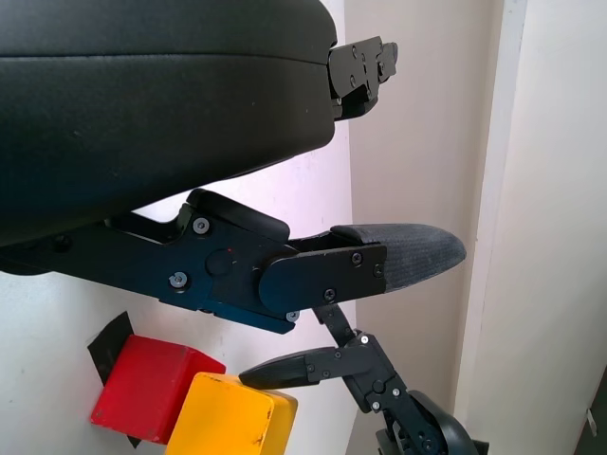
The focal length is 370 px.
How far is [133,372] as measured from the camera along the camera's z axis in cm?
19.2

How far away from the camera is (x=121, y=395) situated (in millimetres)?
187

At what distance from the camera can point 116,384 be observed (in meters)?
0.190

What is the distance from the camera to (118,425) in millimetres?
181

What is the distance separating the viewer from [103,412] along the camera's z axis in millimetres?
185
